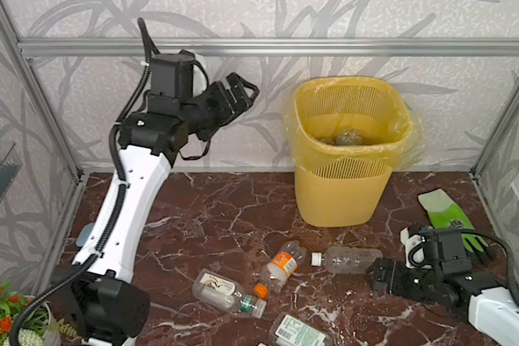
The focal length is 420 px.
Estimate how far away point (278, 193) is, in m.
1.192
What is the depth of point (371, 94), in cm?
105.0
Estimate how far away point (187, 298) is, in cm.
97.8
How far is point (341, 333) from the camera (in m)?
0.926
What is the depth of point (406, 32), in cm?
97.8
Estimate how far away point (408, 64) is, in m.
1.036
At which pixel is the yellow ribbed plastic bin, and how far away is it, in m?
(349, 132), 1.078 m
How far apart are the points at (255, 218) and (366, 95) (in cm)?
42.3
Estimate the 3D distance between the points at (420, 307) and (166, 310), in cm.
57.7
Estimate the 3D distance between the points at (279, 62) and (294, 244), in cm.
44.4
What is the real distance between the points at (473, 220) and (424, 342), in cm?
39.2
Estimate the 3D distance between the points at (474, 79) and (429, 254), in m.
0.587
